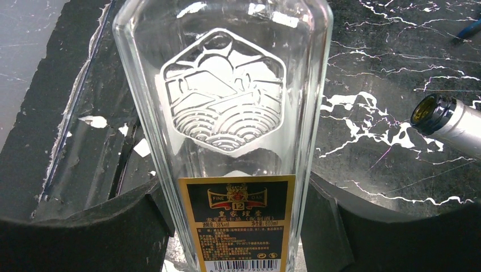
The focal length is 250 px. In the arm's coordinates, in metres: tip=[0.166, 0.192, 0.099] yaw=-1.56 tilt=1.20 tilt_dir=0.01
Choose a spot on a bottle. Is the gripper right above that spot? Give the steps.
Bottle: at (444, 120)
Spot straight below the gripper: (237, 169)
Gap right in the image ~ 0.131 m
Gap up in the image ~ 0.029 m
Image right, in the arm's axes = (cos(yaw), sin(yaw)) = (cos(-1.56), sin(-1.56)) = (0.011, -1.000)
Image up, in the arm's axes = (-sin(yaw), cos(yaw)) = (1.000, 0.011)
Move = gap right * image right + gap up * image up = 0.131 * (0.011, -1.000) + 0.029 * (1.000, 0.011) = (0.030, -0.131) m
Target = tip + move = (0.166, 0.192) + (0.030, -0.131) = (0.196, 0.061) m
Distance to move = sqrt(0.030**2 + (-0.131)**2) = 0.134 m
Lined up (within 0.02 m)? 0.134 >= 0.02, so no
